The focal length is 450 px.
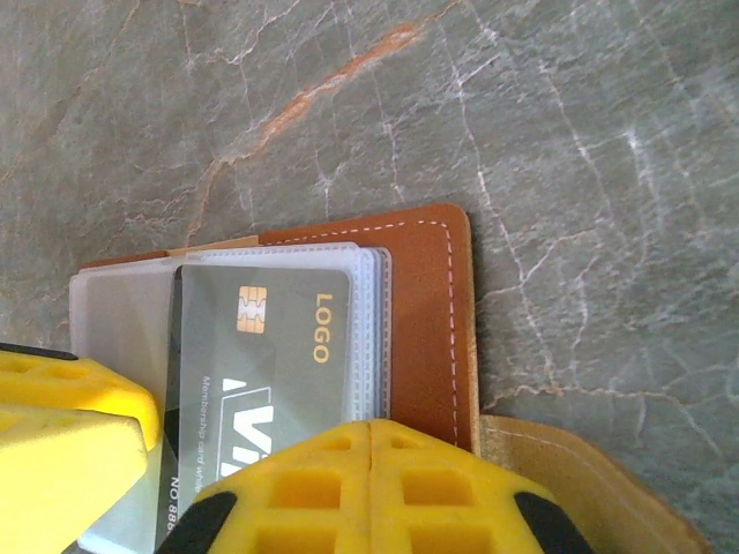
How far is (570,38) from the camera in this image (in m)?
0.083

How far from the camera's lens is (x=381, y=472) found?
0.226 feet

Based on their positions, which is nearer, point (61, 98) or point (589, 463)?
point (589, 463)

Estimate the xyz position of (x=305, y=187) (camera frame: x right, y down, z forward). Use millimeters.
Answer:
(-18, -22, 118)

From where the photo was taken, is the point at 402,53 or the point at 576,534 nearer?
the point at 576,534

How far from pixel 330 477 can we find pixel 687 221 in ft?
0.228

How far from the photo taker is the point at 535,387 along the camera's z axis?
0.083m

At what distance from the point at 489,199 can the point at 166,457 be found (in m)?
0.108

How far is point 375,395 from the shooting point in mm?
93

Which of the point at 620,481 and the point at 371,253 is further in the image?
the point at 371,253

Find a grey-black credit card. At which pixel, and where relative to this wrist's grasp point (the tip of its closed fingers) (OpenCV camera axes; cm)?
(271,346), offset (-2.4, -1.8, 1.2)

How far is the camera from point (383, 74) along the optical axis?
106mm

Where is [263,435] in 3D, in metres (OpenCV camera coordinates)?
(-0.026, 0.038, 0.105)

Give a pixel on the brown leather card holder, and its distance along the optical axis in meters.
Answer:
(430, 312), 0.090 meters

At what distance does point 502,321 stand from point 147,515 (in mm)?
115

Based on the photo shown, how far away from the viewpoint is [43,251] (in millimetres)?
211

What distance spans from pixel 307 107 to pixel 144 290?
0.073 metres

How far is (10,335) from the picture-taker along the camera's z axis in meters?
0.228

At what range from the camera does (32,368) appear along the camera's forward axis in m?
0.127
